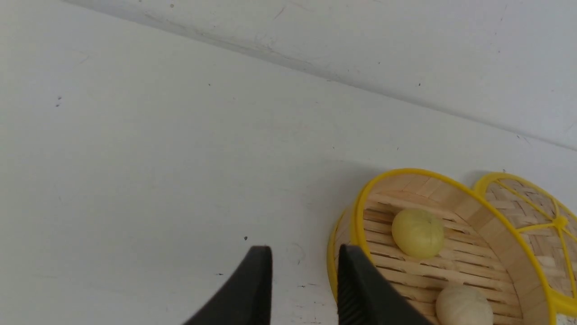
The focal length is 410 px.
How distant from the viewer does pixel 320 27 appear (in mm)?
609

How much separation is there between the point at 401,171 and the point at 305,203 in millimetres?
113

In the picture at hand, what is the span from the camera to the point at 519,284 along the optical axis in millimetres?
434

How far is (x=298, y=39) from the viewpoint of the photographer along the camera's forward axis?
62.0cm

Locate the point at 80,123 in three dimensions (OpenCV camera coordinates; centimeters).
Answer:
(-20.5, -4.3, 39.9)

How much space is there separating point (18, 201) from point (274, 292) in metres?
0.22

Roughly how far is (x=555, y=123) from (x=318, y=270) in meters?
0.63

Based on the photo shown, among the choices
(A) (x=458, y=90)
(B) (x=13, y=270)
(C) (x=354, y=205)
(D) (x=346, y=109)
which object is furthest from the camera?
(A) (x=458, y=90)

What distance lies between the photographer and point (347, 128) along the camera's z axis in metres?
0.56

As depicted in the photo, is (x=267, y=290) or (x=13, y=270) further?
(x=13, y=270)

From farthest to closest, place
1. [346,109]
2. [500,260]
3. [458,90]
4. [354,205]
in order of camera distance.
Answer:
1. [458,90]
2. [346,109]
3. [500,260]
4. [354,205]

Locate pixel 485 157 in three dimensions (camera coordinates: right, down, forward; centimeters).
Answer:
(31.4, -1.6, 66.0)

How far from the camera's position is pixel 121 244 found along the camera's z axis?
0.34 meters

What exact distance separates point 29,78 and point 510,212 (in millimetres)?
587

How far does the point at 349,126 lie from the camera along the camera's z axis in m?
0.57

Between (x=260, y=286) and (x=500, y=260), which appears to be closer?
(x=260, y=286)

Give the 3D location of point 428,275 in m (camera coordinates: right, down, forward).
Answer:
(0.136, 0.107, 0.405)

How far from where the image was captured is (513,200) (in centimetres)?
55.3

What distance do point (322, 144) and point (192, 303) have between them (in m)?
0.27

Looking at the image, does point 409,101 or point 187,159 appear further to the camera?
point 409,101

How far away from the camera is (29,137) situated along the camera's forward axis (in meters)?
0.37

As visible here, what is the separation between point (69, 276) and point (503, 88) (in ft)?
2.29

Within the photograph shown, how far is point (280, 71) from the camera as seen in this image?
1.951 feet
